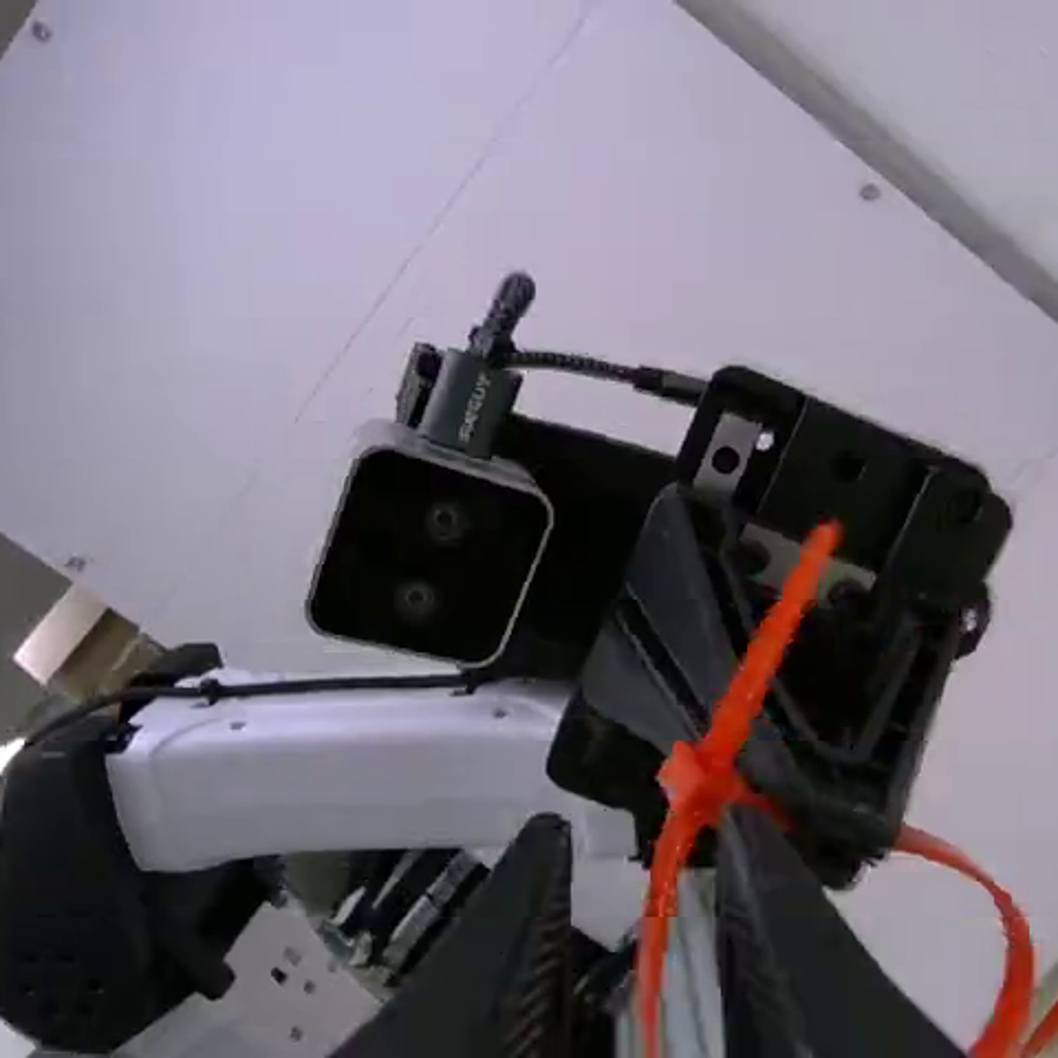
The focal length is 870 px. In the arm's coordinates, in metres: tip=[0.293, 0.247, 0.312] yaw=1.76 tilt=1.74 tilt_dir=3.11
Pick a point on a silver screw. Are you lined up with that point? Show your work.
Silver screw: at (765, 441)
Spot straight below the gripper: right of the image
Gap right in the image ≈ 0.045 m (as if seen from straight overhead; perspective puts the point's pixel left of the landing spot)
Gap up in the image ≈ 0.104 m
Image right, in the arm's axes = (cos(yaw), sin(yaw)) = (cos(1.76), sin(1.76)) = (-0.188, 0.982)
Image up, in the arm's axes = (-sin(yaw), cos(yaw)) = (-0.982, -0.188)
Move = gap right × image right + gap up × image up = 0.045 × (-0.188, 0.982) + 0.104 × (-0.982, -0.188) = (-0.111, 0.025) m
New position = tip + move = (0.293, 0.247) + (-0.111, 0.025) = (0.182, 0.272) m
Length of the move = √((-0.111)² + 0.025²) = 0.114 m
Lined up (within 0.02 m)? 0.114 ≥ 0.02, so no
